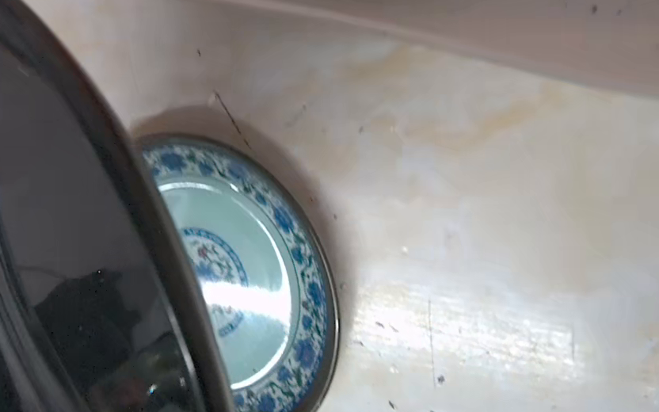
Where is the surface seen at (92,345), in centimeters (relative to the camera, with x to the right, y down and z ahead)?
(-6.5, 3.5, 14.0)

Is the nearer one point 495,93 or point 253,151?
point 495,93

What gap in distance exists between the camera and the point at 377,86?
228 millimetres

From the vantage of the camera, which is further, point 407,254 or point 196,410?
point 407,254

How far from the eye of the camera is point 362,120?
0.764 feet

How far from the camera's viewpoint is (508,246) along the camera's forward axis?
9.14 inches

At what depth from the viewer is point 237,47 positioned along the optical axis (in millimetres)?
237

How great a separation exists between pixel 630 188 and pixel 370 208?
95mm

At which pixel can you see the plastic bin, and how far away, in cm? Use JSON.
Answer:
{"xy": [566, 18], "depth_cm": 20.7}

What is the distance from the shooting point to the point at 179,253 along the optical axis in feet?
0.24

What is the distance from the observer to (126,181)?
73 mm

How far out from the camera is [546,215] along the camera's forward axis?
226 millimetres

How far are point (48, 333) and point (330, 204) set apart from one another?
0.13 meters

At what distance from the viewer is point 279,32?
23.1 cm

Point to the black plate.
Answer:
[32,224]

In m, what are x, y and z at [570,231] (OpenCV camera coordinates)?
(0.089, 0.007, 0.226)

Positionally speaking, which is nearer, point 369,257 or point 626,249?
point 626,249

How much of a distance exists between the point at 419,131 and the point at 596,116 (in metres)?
0.06

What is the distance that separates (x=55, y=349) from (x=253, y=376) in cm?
13.7
